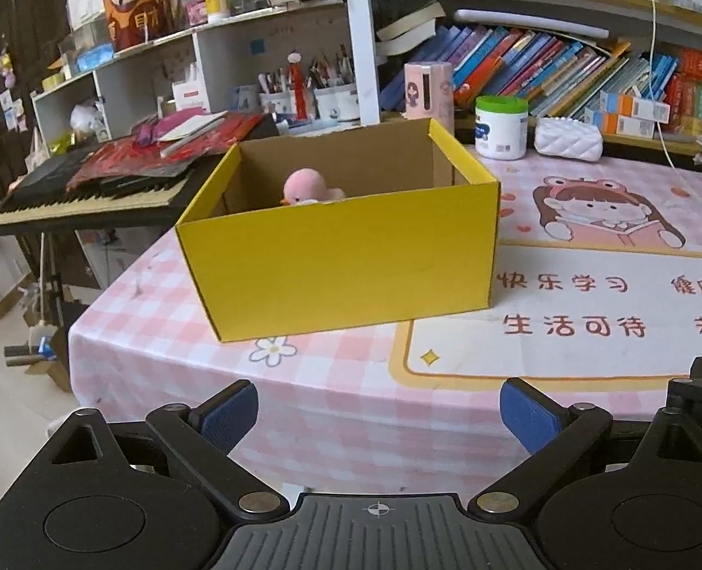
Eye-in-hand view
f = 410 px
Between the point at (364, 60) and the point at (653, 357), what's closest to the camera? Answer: The point at (653, 357), it seems.
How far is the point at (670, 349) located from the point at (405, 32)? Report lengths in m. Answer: They're about 0.694 meters apart.
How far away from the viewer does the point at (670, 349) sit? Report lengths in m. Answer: Maybe 0.262 meters.
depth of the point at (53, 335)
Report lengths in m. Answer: That's 1.158 meters.
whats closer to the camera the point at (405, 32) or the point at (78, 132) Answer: The point at (405, 32) is closer to the camera.
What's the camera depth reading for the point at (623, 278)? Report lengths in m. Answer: Depth: 0.347 meters.
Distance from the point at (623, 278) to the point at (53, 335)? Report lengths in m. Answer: Looks like 1.581 meters.
